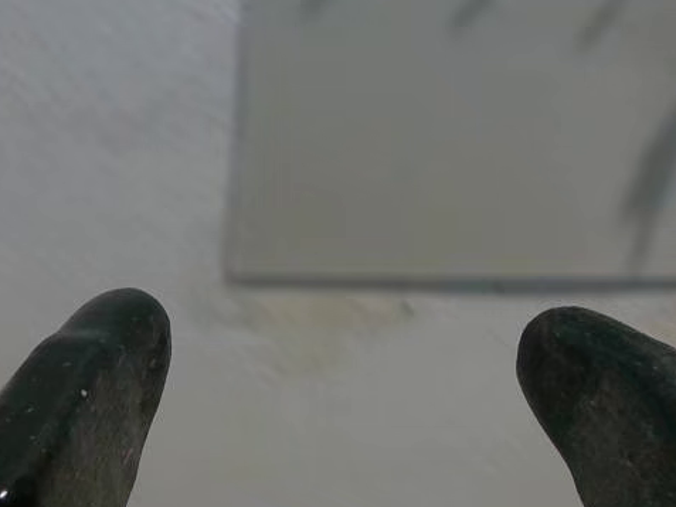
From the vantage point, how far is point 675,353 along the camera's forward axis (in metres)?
0.08

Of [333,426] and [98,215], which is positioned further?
[333,426]

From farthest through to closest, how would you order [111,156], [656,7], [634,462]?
[656,7]
[111,156]
[634,462]

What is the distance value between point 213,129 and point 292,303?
0.08 meters

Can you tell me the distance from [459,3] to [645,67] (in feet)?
0.31

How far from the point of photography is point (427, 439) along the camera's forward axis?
314 mm

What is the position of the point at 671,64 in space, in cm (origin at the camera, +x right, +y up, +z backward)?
(14.7, 8.4, -26.7)

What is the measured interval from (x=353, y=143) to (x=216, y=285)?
3.27 inches

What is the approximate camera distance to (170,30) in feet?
0.68

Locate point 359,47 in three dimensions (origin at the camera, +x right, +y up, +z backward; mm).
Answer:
(8, 79, -226)

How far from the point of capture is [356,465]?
308 mm

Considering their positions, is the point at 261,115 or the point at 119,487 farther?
the point at 261,115

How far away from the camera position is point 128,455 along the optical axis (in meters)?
0.08

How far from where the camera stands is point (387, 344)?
11.15 inches

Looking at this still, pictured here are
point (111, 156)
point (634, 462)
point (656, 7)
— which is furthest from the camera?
point (656, 7)

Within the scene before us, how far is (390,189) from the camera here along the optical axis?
251 millimetres

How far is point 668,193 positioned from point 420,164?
135mm

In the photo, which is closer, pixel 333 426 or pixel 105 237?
pixel 105 237

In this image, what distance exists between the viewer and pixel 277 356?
10.54 inches

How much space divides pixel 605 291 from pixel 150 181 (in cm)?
23.3

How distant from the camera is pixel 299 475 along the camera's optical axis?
299 mm

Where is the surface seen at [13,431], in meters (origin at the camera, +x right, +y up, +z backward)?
(-0.035, -0.019, -0.059)
